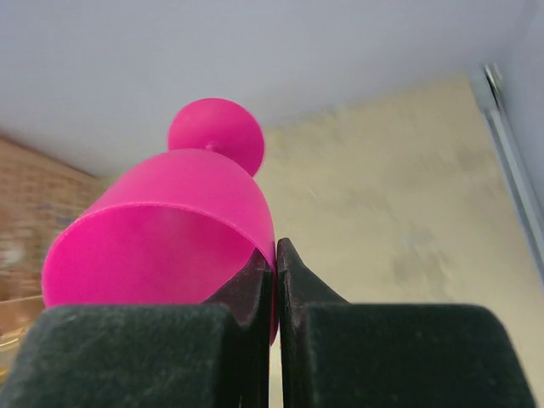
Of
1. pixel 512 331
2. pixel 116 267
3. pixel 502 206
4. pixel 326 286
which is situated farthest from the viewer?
pixel 502 206

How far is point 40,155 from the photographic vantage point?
2.079ft

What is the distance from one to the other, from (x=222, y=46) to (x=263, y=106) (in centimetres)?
15.4

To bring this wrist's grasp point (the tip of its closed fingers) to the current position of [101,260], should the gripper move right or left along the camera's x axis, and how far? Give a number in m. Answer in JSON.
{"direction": "left", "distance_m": 0.073}

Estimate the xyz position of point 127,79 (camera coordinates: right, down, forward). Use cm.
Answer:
(-21.9, -18.9, 48.4)

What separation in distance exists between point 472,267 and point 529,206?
0.120m

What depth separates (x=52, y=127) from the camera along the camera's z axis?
0.567 meters

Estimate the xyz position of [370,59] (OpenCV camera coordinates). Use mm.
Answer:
(141, -226, 505)

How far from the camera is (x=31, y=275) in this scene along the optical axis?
65.2cm

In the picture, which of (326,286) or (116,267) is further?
(116,267)

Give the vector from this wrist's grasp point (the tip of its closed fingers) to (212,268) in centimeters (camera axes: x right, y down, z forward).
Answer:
(-3.2, 1.5, 2.2)

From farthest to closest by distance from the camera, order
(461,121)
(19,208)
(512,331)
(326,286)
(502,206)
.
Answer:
(19,208)
(461,121)
(502,206)
(512,331)
(326,286)

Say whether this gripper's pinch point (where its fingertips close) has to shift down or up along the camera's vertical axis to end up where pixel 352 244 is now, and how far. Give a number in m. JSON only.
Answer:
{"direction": "down", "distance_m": 0.041}

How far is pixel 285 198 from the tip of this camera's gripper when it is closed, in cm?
43.2

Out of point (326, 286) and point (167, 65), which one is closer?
point (326, 286)

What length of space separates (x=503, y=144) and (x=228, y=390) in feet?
1.929

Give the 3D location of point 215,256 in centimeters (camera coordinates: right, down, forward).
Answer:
(-3.2, 2.5, 17.4)

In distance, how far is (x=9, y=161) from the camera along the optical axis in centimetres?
57.7

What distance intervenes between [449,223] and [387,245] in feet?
0.309

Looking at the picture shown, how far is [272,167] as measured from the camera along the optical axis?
23.74 inches

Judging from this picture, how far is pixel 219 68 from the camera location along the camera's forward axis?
19.10 inches

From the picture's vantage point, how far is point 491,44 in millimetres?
504

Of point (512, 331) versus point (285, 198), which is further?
point (285, 198)

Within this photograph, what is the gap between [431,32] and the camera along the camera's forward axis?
467mm

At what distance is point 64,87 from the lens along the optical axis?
482 millimetres

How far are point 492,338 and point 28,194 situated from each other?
740 mm

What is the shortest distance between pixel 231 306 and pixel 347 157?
514mm
